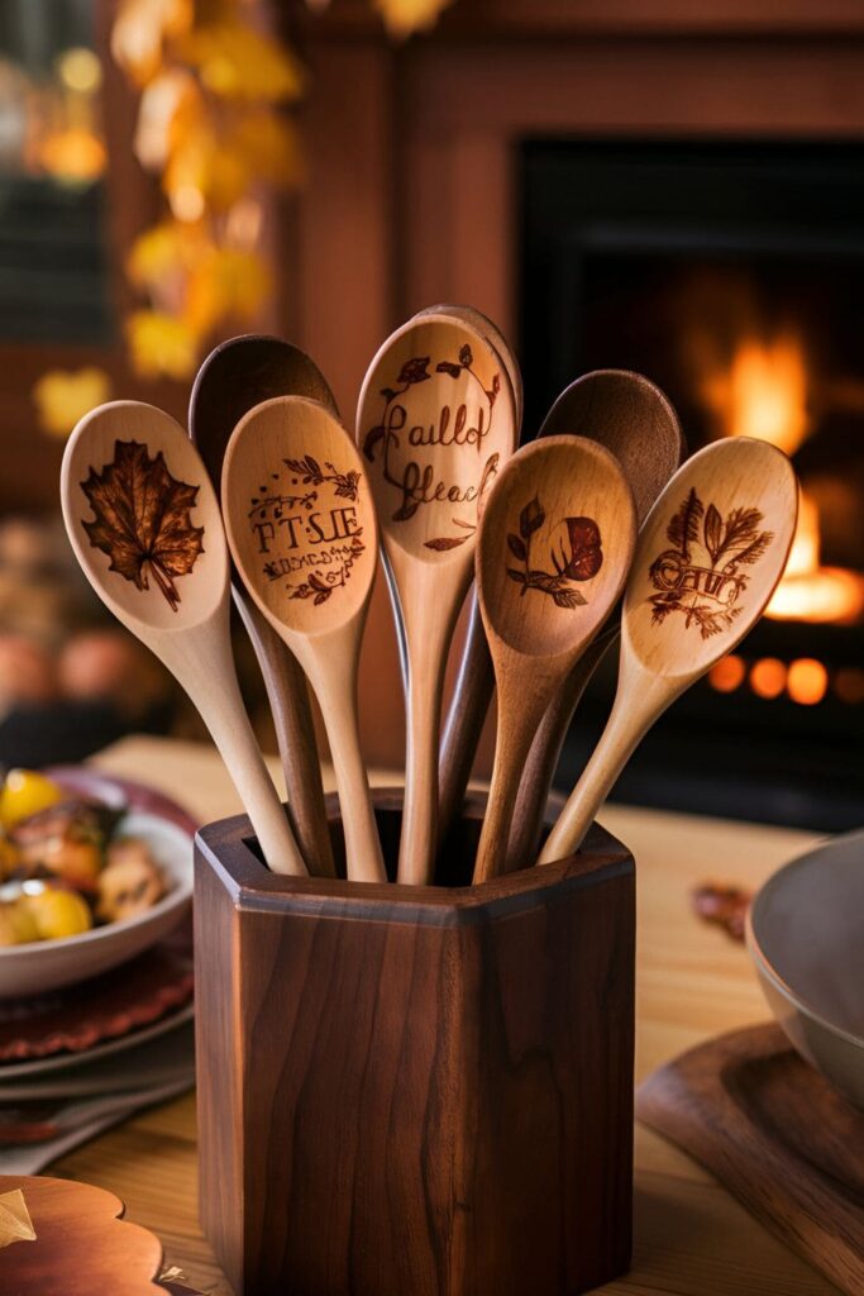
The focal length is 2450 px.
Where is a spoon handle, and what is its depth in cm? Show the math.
Pixel: (424, 718)
Opposite edges: (416, 884), (432, 581)
Size in pixels = sqrt((432 - 416)^2 + (884 - 581)^2) = 303 px
Real size: about 11.7 cm
Depth = focal length * real size / size in pixels = 2450 * 11.7 / 303 = 94.6 cm
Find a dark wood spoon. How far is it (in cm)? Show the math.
Pixel: (278, 668)
Opposite edges: (239, 338), (310, 871)
Size in pixels = sqrt((310 - 239)^2 + (871 - 338)^2) = 538 px
Real size: about 21.1 cm
Depth = focal length * real size / size in pixels = 2450 * 21.1 / 538 = 96.1 cm
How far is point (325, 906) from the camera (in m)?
0.911
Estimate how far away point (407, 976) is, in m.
0.912
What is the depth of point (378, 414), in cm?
94.4
